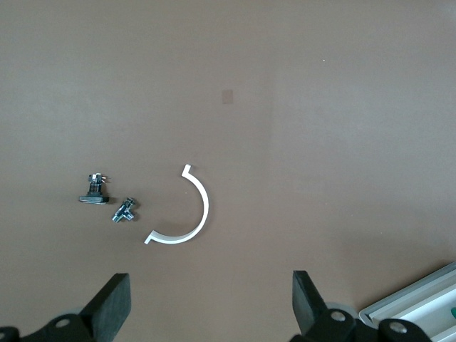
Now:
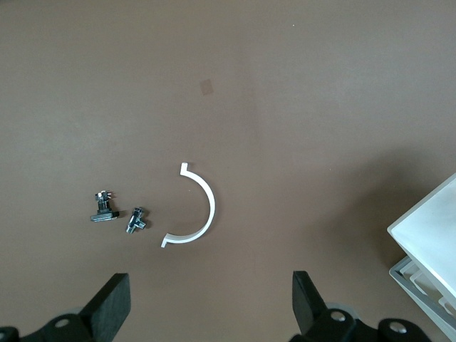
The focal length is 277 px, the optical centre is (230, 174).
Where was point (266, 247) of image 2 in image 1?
[248, 265]
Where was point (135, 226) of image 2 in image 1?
[122, 216]
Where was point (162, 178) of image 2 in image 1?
[161, 174]
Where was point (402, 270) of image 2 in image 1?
[372, 314]
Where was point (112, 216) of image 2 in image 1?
[102, 201]
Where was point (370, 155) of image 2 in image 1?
[366, 199]
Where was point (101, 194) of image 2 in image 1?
[95, 176]
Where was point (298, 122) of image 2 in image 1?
[307, 152]
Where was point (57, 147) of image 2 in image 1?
[61, 118]
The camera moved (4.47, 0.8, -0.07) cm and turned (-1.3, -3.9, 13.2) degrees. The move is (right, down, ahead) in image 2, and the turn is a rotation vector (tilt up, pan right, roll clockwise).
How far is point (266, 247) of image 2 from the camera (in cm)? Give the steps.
Match in image 1: (248, 265)
Lens distortion: small
Corrected for the turn = (248, 265) rotated by (1.3, 3.9, -13.2) degrees = (286, 250)
Disparity in x = 286 − 266 = 20 px
Pixels from centre = 286 − 230 = 56 px
Depth = (focal length × move right − pixels from centre × move ahead) ÷ disparity = (277 × 4.47 − 56 × (-0.07)) ÷ 20 = (1238.19 − (-3.92)) ÷ 20 = 1242.11 ÷ 20 = 62.1 cm
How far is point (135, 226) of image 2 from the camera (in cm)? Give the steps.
Match in image 1: (122, 216)
Lens distortion: small
Corrected for the turn = (122, 216) rotated by (1.3, 3.9, -13.2) degrees = (155, 230)
Disparity in x = 155 − 135 = 20 px
Pixels from centre = 155 − 230 = -75 px
Depth = (focal length × move right − pixels from centre × move ahead) ÷ disparity = (277 × 4.47 − (-75) × (-0.07)) ÷ 20 = (1238.19 − 5.25) ÷ 20 = 1232.94 ÷ 20 = 61.6 cm
